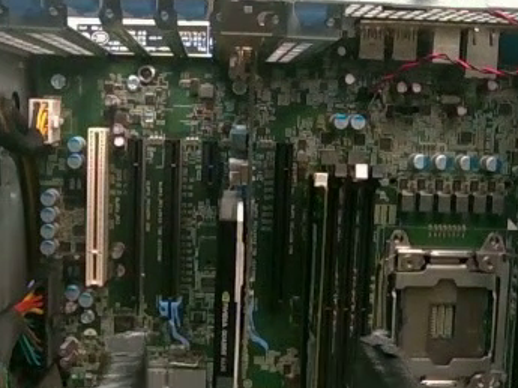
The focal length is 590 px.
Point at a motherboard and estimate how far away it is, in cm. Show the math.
Location: (274, 266)
Edges: (44, 265), (517, 268)
Span in the image = sqrt((517 - 44)^2 + (268 - 265)^2) = 473 px
Physical span ≈ 26.9 cm
Distance from the camera = focal length * physical span / span in the image = 590 * 26.9 / 473 = 33.6 cm
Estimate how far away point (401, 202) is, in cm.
33.1
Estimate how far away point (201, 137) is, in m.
0.331
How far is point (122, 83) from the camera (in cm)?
32.8
